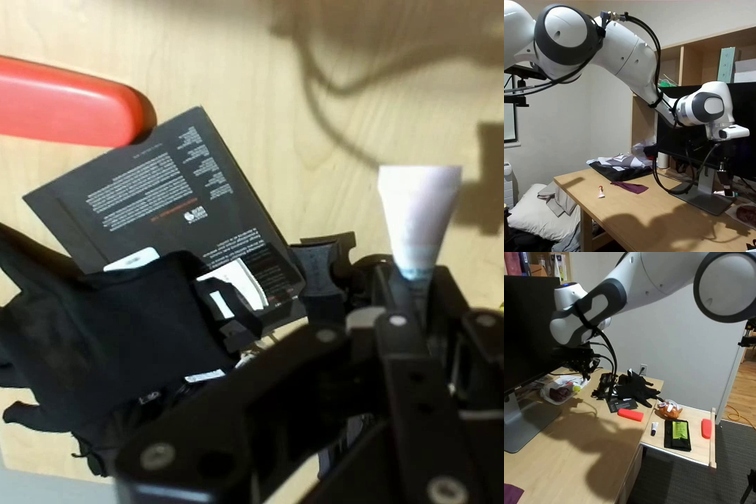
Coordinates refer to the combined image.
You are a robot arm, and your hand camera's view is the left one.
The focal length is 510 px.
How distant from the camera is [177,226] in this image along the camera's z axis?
335 mm

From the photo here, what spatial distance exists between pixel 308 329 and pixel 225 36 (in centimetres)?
20.3

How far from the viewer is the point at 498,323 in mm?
121

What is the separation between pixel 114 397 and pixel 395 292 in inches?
10.64

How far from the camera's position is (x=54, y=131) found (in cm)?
30.1

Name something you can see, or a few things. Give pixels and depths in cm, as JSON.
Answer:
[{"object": "black glove", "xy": [131, 343], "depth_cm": 35.1}, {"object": "dark printed box", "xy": [173, 210], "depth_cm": 32.9}, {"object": "small white tube", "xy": [418, 210], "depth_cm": 15.3}, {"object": "red case", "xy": [32, 98], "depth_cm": 29.2}]

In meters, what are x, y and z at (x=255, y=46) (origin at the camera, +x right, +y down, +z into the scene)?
(0.003, -0.108, 0.274)

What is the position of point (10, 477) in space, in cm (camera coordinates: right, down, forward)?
(-57.0, 54.2, 132.5)

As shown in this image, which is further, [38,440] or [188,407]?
[38,440]

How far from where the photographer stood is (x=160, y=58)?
0.286m

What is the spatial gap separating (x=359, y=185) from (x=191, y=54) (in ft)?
0.392

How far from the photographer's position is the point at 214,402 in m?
0.099

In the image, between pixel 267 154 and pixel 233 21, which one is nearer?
pixel 233 21

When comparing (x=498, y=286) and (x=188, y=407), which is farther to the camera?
(x=498, y=286)

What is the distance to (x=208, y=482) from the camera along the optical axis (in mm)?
87

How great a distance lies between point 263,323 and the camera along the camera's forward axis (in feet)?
1.201

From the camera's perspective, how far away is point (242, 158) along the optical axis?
0.310 metres

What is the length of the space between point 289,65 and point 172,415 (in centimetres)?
22.3
